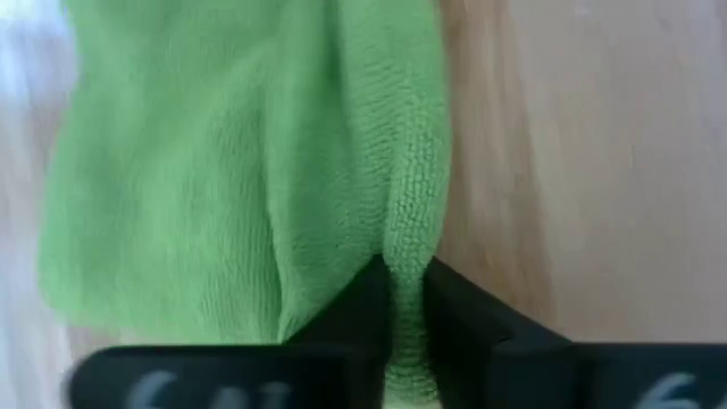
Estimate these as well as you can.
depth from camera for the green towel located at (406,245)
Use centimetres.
9.6 centimetres
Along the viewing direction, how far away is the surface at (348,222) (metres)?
0.111 metres
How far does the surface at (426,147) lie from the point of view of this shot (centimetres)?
10.0 centimetres
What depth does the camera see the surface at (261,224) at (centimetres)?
12.5 centimetres
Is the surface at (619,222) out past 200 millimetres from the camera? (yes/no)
No
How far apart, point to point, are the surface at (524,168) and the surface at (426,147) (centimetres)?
3.7 centimetres
